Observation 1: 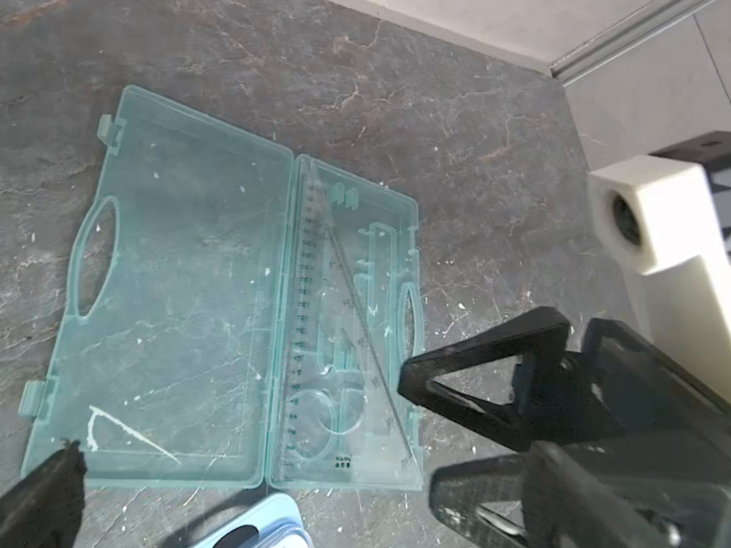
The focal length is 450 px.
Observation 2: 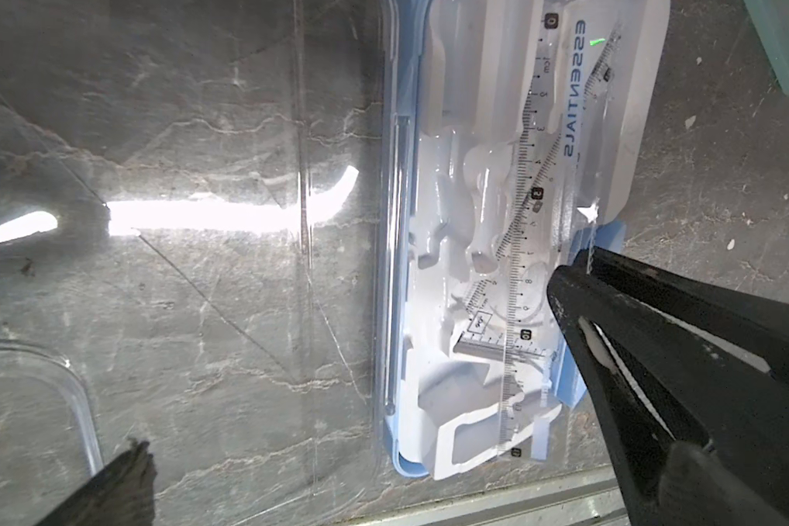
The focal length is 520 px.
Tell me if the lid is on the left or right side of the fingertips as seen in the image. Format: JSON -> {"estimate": "left"}
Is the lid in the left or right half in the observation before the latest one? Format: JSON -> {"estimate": "left"}
